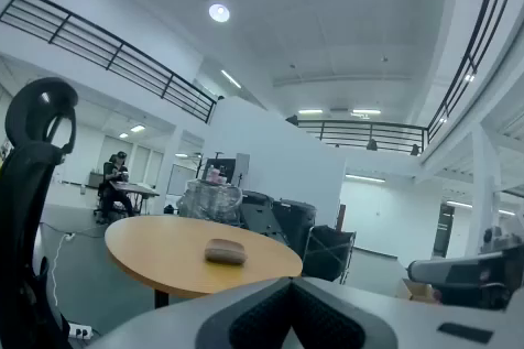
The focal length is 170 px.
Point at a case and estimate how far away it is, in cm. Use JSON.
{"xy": [226, 253], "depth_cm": 57.9}
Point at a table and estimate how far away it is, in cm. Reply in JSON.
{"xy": [146, 242], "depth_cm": 52.8}
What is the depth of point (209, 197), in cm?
175.6
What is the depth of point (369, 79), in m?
4.87
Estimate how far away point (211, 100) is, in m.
4.54
